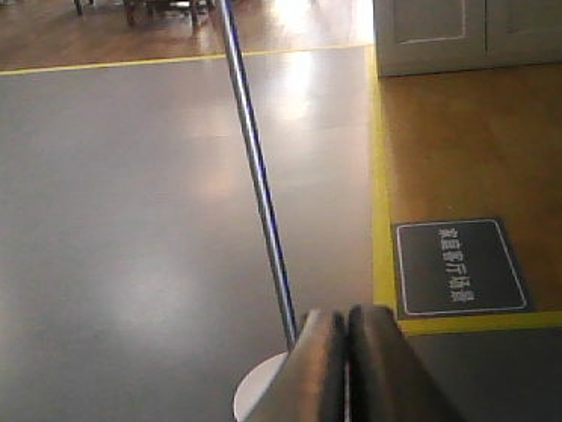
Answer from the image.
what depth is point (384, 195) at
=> 222 cm.
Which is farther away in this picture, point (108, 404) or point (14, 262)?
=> Point (14, 262).
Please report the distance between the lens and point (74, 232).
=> 233 cm.
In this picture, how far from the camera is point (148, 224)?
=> 229 cm.
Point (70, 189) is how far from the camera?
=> 261 cm.
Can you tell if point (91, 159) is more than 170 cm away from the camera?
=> Yes.
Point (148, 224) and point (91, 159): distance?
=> 66 cm.
